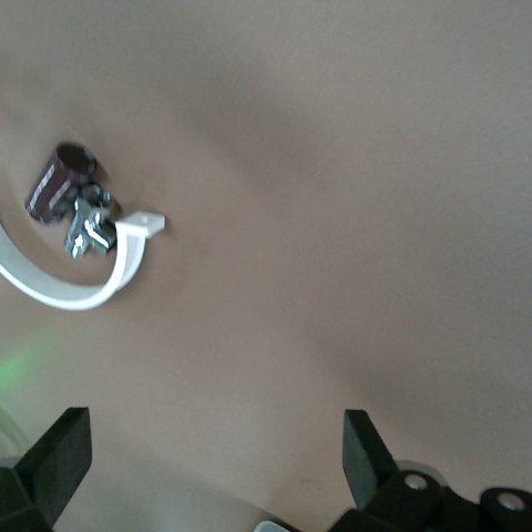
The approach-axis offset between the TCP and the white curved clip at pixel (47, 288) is 20.8 centimetres.
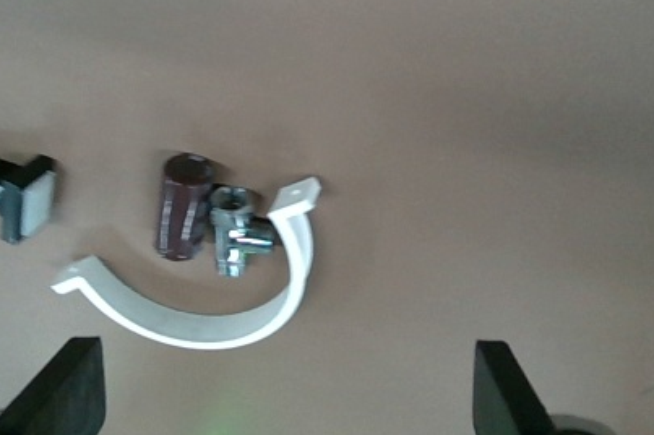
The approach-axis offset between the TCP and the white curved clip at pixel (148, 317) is 26.0 centimetres.
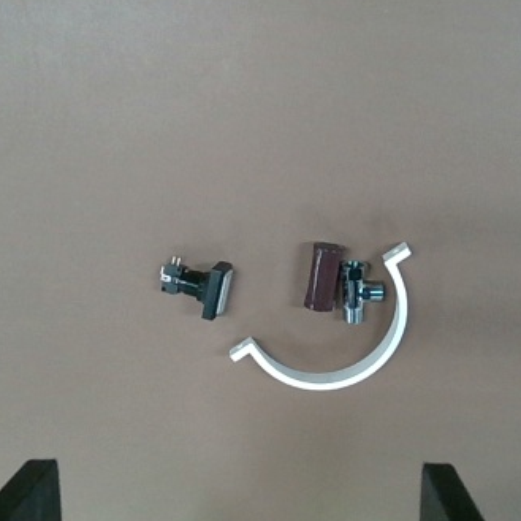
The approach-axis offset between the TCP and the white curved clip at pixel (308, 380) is 43.1 centimetres.
